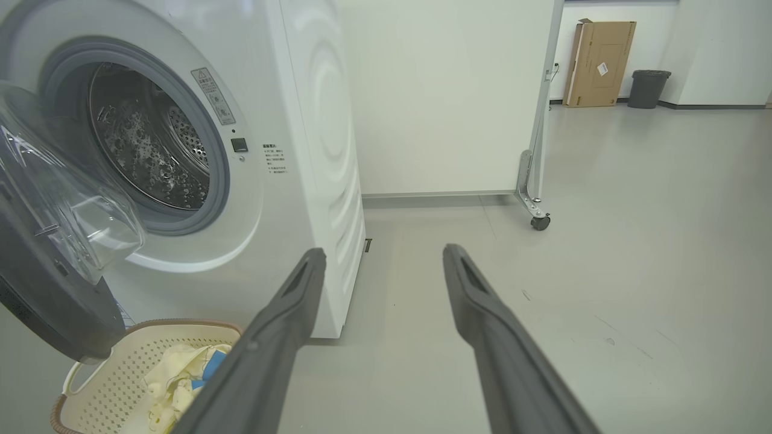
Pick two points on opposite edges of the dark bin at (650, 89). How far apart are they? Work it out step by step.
True size ≈ 23.7 cm
Edge pixels: (632, 86), (661, 91)
Size in pixels = sqrt((661 - 632)^2 + (91 - 86)^2) = 29 px
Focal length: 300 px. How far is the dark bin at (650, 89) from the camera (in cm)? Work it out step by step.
Distance = focal length * true size / size in pixels = 300 * 23.7 / 29 = 245.2 cm
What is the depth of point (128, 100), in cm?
61.3
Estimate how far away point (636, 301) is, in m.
0.74
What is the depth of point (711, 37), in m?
2.23
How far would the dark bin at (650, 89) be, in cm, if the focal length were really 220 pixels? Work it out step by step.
Distance = focal length * true size / size in pixels = 220 * 23.7 / 29 = 179.8 cm
